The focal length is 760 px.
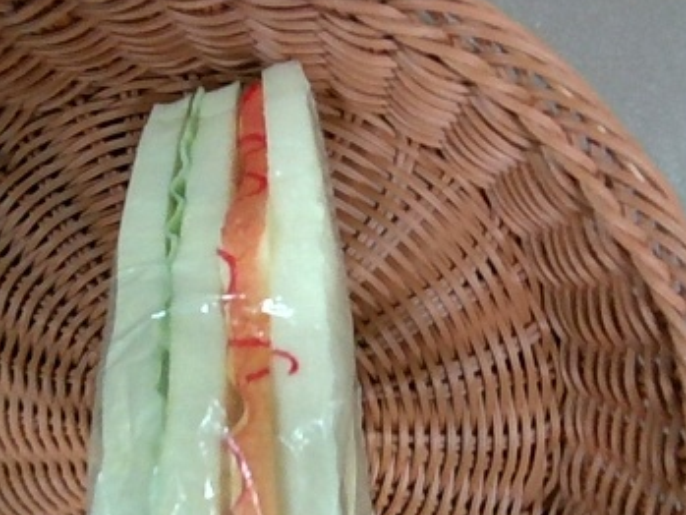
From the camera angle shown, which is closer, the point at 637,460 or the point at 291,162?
the point at 291,162

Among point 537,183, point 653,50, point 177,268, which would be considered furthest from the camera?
point 653,50

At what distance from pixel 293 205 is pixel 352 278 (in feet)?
0.201

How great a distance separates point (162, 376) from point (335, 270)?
0.141 feet

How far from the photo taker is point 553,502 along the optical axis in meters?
0.247

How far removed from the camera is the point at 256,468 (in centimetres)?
14.5

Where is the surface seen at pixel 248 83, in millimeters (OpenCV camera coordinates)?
(-25, -46, 200)

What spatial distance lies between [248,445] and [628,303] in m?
0.106

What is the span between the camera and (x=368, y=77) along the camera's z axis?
0.201 metres

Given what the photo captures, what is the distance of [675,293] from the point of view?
18.2cm

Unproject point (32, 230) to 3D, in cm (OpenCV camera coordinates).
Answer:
(-9.7, -0.8, 23.9)

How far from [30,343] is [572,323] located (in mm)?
170

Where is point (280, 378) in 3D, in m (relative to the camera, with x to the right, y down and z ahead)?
(-0.012, 0.024, 0.153)

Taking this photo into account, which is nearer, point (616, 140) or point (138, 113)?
point (616, 140)

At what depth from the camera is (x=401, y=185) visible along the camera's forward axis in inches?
8.79

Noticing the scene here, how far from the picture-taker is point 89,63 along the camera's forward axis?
0.214m

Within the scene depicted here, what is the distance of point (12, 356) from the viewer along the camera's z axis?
250 millimetres

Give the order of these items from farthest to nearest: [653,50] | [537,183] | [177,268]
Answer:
[653,50] → [537,183] → [177,268]

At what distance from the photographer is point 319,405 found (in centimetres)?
15.1

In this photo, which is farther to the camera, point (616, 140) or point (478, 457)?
point (478, 457)

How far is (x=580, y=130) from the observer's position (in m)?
0.177

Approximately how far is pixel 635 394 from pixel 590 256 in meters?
0.041

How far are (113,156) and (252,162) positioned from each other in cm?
6.9
